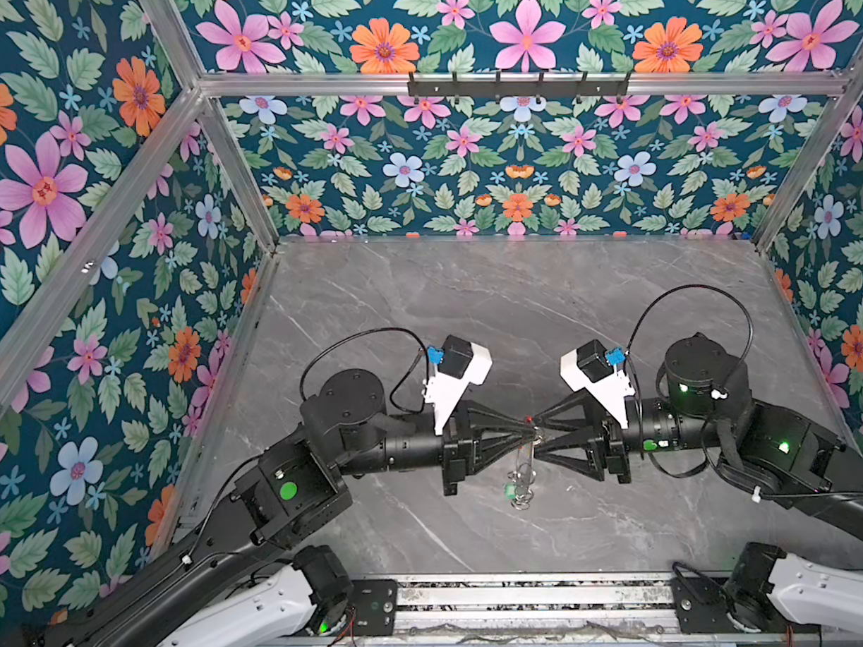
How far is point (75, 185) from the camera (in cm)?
71.2
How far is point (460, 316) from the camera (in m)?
1.098
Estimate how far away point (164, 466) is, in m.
0.897
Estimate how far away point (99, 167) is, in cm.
74.8
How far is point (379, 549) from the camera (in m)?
0.814
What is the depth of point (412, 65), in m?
0.940
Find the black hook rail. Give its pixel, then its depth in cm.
(496, 86), 94.1 cm
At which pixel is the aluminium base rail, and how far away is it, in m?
(597, 629), 0.737 m
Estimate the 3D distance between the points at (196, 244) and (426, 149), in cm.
48.7
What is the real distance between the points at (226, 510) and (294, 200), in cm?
85.2
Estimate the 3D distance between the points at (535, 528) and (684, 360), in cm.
47.8
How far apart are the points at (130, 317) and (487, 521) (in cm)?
64.9
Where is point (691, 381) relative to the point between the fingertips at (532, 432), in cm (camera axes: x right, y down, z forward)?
14.0, -7.0, -8.0
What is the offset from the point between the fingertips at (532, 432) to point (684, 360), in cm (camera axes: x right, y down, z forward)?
14.1, -8.6, -5.9
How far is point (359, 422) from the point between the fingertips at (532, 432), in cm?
19.5
